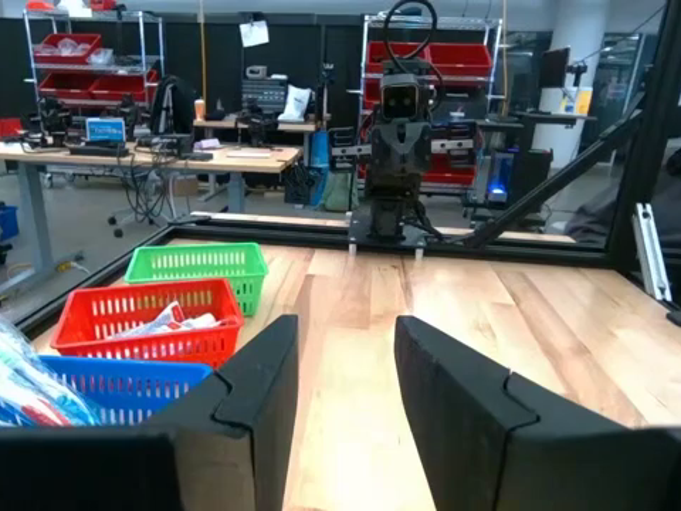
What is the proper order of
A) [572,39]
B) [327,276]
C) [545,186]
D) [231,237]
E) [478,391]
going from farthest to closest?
[572,39], [231,237], [545,186], [327,276], [478,391]

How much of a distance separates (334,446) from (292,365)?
0.273 m

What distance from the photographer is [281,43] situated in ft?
14.158

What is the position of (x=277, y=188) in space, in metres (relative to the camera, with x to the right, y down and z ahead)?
(-0.536, -0.566, 3.848)

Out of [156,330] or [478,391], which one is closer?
[478,391]

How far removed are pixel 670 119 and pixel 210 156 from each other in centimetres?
184.8

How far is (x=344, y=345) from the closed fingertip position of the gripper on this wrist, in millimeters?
376

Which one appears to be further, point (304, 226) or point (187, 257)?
point (304, 226)

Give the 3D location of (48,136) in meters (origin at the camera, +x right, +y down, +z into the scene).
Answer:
(-1.521, -0.619, 2.282)

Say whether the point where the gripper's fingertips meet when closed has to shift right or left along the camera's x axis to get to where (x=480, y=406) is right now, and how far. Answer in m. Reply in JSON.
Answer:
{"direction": "right", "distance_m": 0.018}

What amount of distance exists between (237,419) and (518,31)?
499.2 centimetres

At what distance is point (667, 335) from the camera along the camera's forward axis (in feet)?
1.793

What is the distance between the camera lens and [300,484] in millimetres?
303

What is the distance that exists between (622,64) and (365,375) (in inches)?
185.84

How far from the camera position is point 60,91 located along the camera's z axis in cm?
453.1

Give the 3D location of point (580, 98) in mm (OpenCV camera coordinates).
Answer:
(1971, -1289, 3917)

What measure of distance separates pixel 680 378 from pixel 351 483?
0.357 m

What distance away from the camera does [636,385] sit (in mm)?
446

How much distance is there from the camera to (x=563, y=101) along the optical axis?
12.773 feet

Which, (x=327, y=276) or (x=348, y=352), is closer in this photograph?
(x=348, y=352)

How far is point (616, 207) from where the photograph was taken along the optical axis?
72.2 cm

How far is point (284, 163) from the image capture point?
6.802 ft

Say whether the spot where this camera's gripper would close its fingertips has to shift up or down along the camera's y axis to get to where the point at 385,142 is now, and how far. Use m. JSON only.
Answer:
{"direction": "up", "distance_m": 0.154}

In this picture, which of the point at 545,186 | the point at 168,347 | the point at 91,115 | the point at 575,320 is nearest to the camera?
the point at 168,347

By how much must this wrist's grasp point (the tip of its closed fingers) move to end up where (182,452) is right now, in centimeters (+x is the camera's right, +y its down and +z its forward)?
(-1.5, -0.4, -7.3)

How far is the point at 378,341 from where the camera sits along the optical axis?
490 millimetres

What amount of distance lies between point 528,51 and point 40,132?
3.997m
